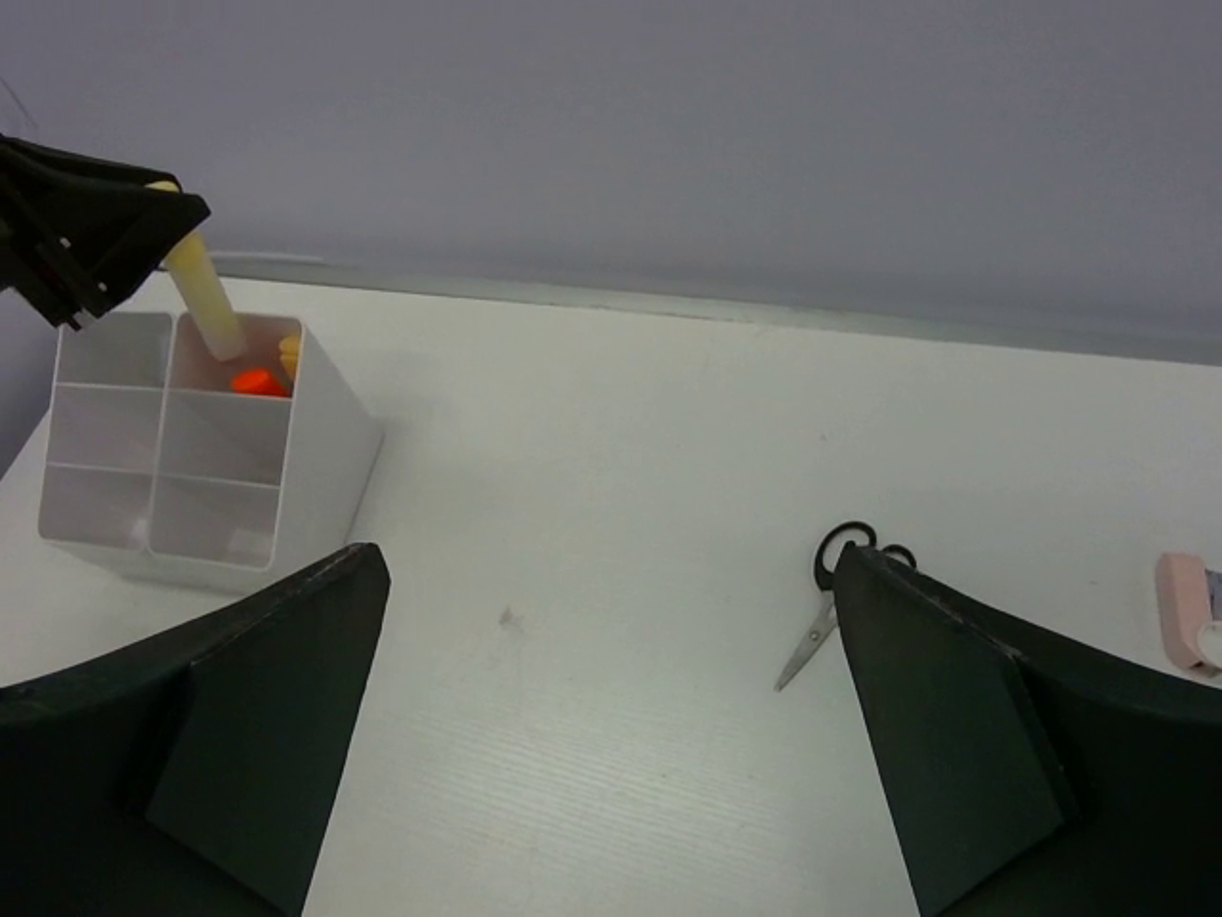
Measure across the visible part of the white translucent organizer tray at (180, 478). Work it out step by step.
Actual size ≈ 21.5 cm
Opposite edges: (50, 431), (371, 466)
Size in the image = √((371 − 50)² + (466 − 431)²) = 323 px
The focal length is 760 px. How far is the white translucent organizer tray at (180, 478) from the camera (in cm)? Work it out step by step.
Depth = focal length × actual size ÷ size in the image = 760 × 21.5 ÷ 323 = 50.6 cm
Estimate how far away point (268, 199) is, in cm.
64.4
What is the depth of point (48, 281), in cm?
35.2
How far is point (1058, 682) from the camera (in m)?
0.077
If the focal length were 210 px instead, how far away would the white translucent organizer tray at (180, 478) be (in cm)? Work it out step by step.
Depth = focal length × actual size ÷ size in the image = 210 × 21.5 ÷ 323 = 14.0 cm
